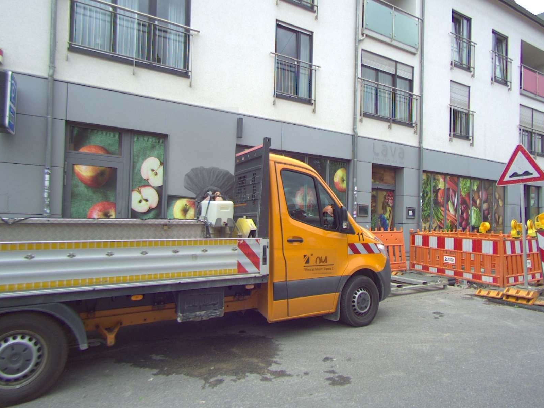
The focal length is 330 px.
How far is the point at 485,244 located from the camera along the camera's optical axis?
7.14 m

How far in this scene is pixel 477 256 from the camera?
925 cm

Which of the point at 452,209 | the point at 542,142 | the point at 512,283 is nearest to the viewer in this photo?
the point at 512,283

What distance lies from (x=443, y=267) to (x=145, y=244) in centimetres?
710

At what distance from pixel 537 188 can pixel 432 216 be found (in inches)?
320

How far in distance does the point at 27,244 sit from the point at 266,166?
2494mm

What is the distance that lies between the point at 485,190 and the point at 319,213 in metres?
14.0

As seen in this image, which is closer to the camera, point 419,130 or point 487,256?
point 487,256

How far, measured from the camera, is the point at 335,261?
4471 mm

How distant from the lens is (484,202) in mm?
15171

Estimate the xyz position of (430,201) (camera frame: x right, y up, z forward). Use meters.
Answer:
(6.11, 0.10, 13.25)

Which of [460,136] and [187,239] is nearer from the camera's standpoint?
[187,239]

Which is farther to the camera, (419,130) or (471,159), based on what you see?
(471,159)

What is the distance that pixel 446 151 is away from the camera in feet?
44.3

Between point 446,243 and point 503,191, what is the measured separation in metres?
10.4

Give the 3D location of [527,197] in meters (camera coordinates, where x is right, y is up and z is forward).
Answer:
(12.88, 0.32, 17.57)

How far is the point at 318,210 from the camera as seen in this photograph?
172 inches

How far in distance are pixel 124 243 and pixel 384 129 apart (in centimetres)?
1072

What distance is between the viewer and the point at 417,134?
502 inches

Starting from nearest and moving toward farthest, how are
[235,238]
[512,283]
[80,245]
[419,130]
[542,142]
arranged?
1. [80,245]
2. [235,238]
3. [512,283]
4. [419,130]
5. [542,142]

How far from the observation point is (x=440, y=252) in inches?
374

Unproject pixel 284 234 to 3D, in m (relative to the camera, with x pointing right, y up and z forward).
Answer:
(0.15, -0.35, 4.03)

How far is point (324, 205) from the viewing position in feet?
15.9
